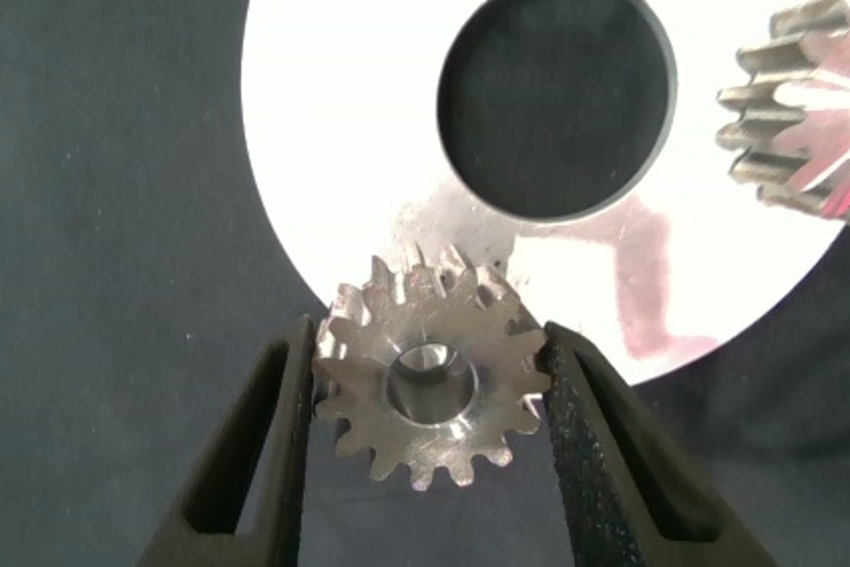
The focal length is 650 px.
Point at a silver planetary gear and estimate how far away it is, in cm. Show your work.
Location: (433, 340)
Endpoints: (426, 265), (436, 468)
Size in the image = √((436 − 426)² + (468 − 265)²) = 203 px
Physical size ≈ 3.8 cm
Distance = focal length × physical size / size in the image = 650 × 3.8 / 203 = 12.2 cm
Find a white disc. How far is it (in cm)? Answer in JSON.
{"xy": [656, 272], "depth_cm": 15.3}
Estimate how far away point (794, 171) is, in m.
0.117
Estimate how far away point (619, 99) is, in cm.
14.5
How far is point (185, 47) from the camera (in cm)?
15.1
